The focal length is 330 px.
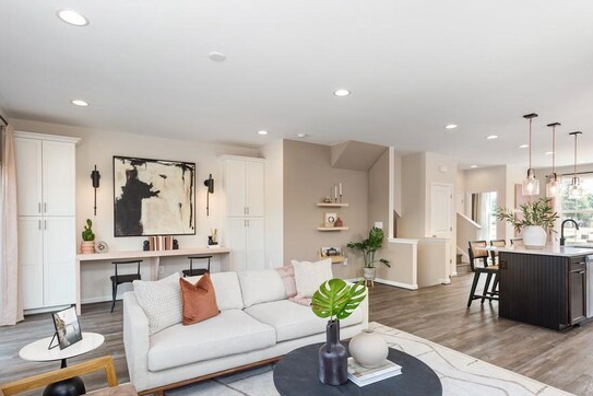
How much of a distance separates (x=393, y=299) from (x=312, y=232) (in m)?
1.85

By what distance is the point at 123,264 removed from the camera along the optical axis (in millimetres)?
5364

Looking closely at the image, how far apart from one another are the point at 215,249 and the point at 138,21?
3.94m

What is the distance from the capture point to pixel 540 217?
441 centimetres

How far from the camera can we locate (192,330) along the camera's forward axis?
2585 millimetres

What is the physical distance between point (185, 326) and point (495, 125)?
504 cm

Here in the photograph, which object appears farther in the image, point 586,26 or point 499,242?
point 499,242

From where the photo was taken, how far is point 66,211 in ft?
15.4

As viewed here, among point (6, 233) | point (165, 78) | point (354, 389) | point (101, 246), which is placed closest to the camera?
point (354, 389)

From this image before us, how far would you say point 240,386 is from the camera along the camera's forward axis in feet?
8.52

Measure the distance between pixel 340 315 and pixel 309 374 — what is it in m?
0.41

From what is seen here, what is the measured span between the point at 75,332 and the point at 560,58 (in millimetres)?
4336

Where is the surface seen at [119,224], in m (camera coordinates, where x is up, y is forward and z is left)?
(-0.44, 5.31, 2.86)

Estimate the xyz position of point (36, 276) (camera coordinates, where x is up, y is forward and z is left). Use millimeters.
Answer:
(-1073, 4473, 3562)

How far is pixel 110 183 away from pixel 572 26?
5866 millimetres

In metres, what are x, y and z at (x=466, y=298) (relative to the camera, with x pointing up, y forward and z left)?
(-1.68, 5.49, -2.85)

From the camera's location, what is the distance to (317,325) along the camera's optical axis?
9.98 feet

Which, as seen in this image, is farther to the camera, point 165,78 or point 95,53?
point 165,78

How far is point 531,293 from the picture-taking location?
415 cm

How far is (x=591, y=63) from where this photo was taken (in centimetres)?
300

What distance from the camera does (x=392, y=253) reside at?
6.63 m

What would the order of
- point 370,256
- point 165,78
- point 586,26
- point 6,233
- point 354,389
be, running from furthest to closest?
point 370,256, point 6,233, point 165,78, point 586,26, point 354,389

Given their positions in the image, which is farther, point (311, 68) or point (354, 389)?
point (311, 68)
